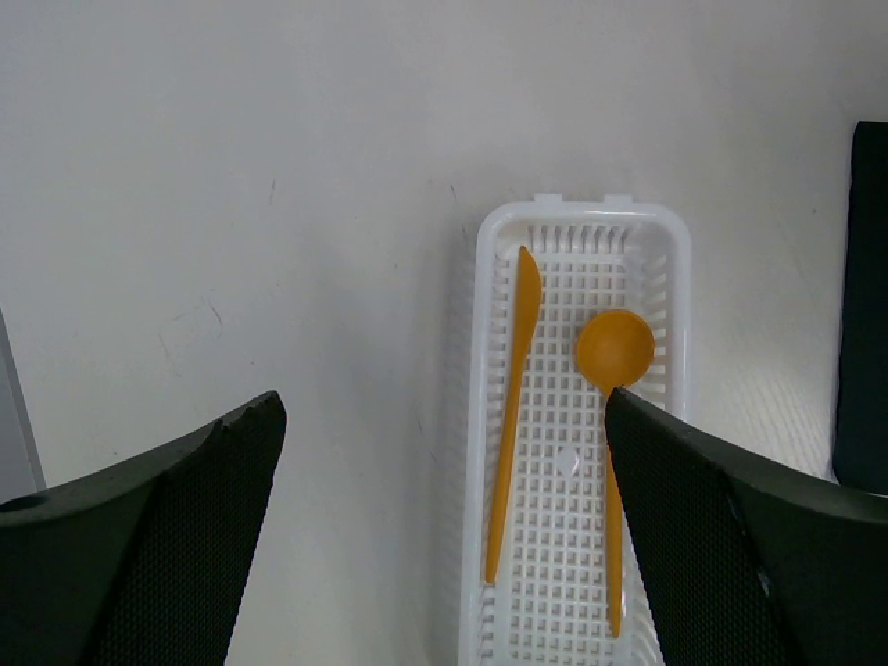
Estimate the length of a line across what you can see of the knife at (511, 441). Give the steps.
Physical size ~ 17.6 cm
Endpoints: (498, 565), (532, 256)
Size in pixels = sqrt((532 - 498)**2 + (565 - 256)**2) = 311 px
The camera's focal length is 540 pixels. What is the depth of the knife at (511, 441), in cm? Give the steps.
Depth = focal length * physical size / size in pixels = 540 * 17.6 / 311 = 30.6 cm
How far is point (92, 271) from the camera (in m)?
0.35
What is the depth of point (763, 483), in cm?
8.2
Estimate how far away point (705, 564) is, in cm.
9.1
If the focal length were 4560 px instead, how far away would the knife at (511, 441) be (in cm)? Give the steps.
Depth = focal length * physical size / size in pixels = 4560 * 17.6 / 311 = 258.1 cm
